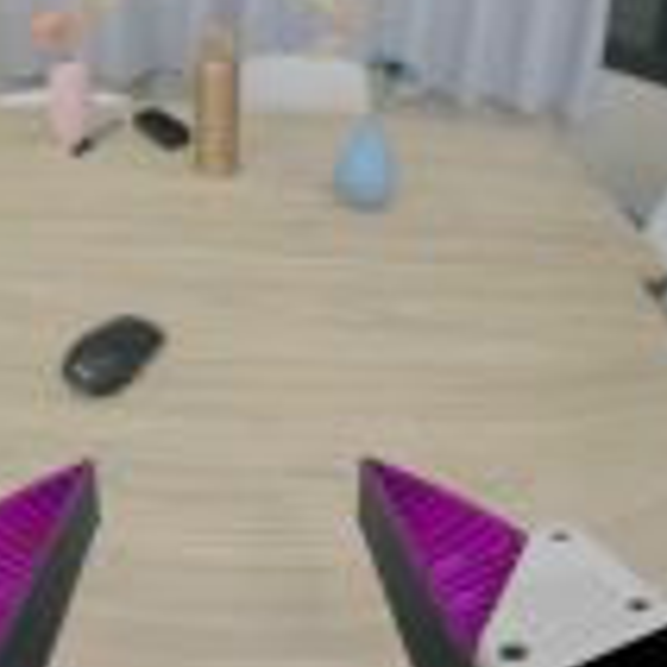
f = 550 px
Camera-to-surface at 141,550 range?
367 millimetres.
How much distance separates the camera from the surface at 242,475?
435 millimetres.
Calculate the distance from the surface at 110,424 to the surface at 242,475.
122 millimetres.
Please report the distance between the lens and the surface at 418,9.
1213 millimetres.
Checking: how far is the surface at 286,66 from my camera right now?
1297 millimetres.
